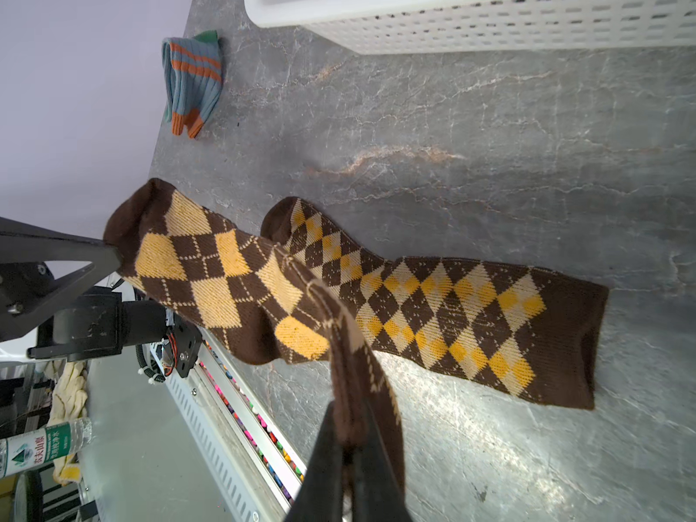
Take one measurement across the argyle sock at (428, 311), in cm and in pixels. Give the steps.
Real size ≈ 7.5 cm
Opposite edges: (414, 361), (444, 257)
Size in pixels = √((444 − 414)² + (361 − 257)²) = 108 px
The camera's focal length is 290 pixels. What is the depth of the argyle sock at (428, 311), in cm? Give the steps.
Distance from the camera = focal length × real size / size in pixels = 290 × 7.5 / 108 = 20.1 cm
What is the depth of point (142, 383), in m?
0.517
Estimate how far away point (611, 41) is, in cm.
16.5
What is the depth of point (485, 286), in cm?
19.4
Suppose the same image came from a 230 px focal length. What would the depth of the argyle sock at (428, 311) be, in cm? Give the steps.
Distance from the camera = focal length × real size / size in pixels = 230 × 7.5 / 108 = 16.0 cm
